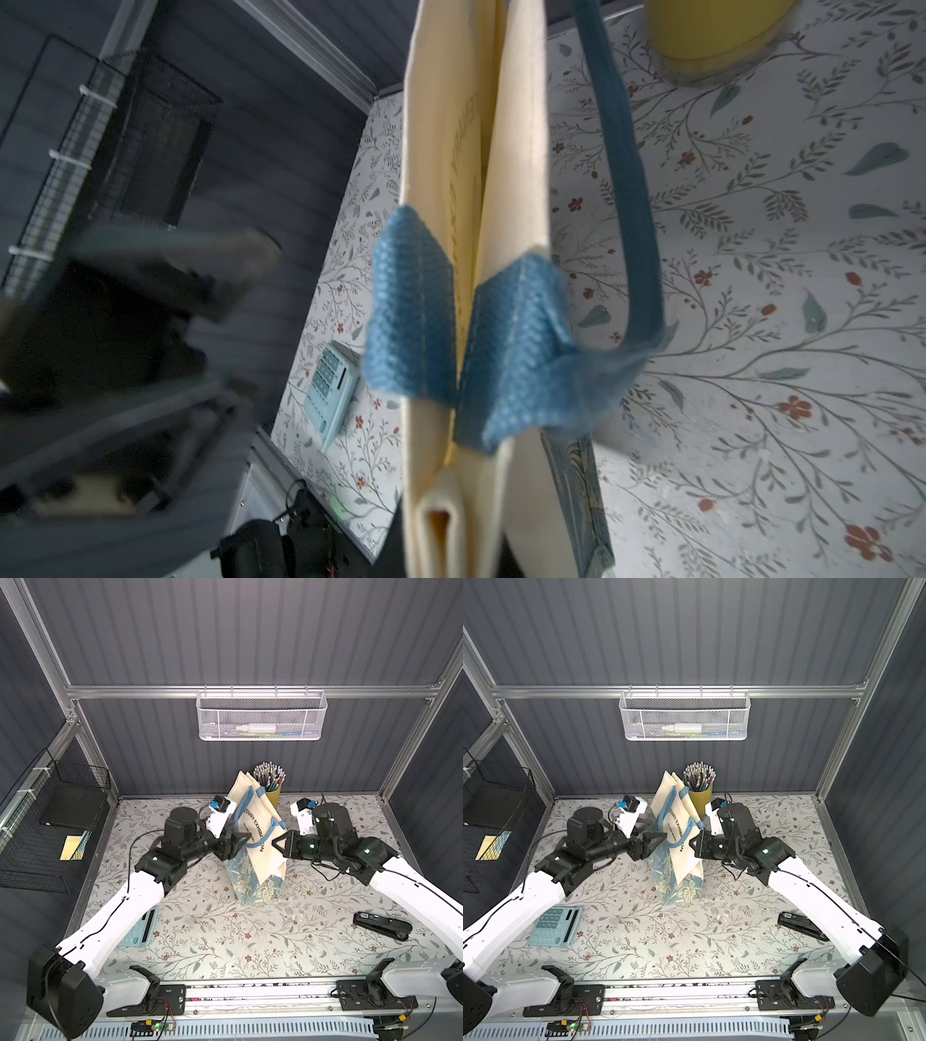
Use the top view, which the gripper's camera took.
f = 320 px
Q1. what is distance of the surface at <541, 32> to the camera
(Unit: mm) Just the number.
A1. 79

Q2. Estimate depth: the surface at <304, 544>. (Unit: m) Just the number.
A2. 0.443

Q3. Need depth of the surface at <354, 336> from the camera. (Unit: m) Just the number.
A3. 0.567

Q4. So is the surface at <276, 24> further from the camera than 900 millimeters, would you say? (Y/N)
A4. N

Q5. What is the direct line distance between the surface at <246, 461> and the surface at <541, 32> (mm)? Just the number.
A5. 850

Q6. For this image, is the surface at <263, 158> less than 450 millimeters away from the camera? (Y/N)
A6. N

